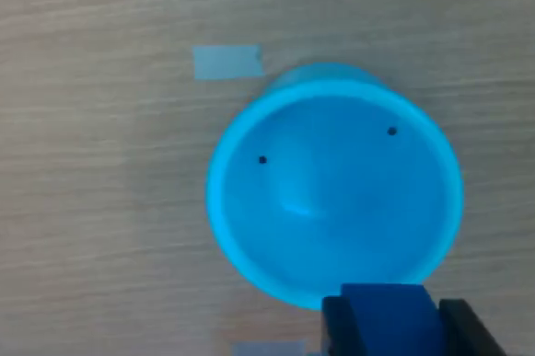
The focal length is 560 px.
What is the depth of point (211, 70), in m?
0.280
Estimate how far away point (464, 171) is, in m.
0.292
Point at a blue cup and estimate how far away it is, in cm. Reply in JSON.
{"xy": [335, 188], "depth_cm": 29.2}
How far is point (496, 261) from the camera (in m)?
0.309
